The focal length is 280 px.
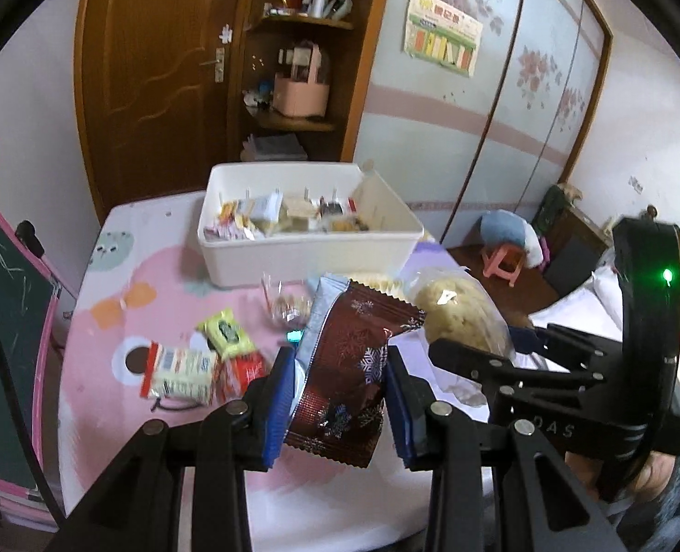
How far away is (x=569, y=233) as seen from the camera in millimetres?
1626

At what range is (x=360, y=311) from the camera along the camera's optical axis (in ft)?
0.380

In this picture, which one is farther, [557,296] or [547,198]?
[547,198]

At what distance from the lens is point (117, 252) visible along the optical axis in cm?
37.7

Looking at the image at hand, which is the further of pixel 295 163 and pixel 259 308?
pixel 295 163

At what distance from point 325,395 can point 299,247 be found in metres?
0.267

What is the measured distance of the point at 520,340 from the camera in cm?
16.9

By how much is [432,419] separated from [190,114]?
62.59 inches

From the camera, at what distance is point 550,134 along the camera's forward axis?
4.552ft

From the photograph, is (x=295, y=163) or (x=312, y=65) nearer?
(x=295, y=163)

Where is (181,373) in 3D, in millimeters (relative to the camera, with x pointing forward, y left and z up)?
(254, 168, -103)

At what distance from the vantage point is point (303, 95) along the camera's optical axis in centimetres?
91.6

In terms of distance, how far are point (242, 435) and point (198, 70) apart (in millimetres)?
1553

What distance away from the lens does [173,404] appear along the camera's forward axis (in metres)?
0.240

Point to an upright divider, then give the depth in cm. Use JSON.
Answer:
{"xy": [377, 197], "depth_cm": 52.1}

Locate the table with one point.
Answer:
[104,413]

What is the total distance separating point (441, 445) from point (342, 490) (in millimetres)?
220

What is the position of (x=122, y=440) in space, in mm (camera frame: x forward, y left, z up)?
(191, 225, -169)

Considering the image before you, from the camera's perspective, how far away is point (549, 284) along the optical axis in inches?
70.04
